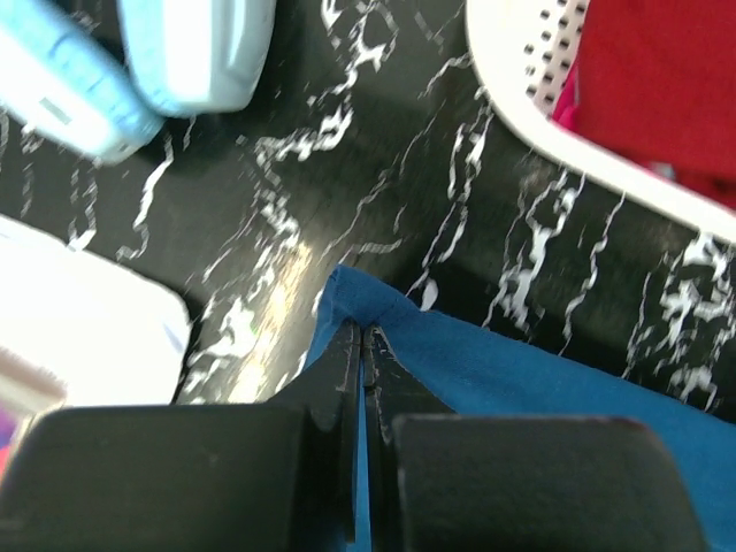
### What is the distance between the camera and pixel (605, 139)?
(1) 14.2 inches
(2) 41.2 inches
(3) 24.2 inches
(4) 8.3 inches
4

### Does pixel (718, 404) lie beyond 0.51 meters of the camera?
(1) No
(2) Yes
1

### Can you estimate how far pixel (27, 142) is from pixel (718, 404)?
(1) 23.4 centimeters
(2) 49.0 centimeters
2

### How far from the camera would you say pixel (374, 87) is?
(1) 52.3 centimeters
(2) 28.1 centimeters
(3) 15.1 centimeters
2

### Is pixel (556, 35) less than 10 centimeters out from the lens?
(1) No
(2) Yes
1

